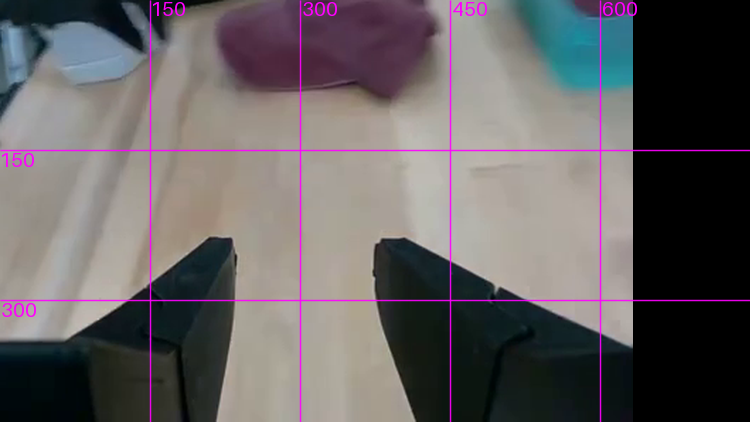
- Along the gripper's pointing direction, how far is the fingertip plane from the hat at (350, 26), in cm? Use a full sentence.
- Projected onto the approach axis, the distance from the fingertips to the hat at (350, 26) comes to 31.9 cm.
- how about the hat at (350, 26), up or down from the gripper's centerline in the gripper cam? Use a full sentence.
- In the camera picture, the vertical way to aim at the hat at (350, 26) is up.
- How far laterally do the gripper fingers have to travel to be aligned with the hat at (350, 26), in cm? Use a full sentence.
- Lining my fingers up with the hat at (350, 26) takes a sideways move of 6.5 cm to the right.
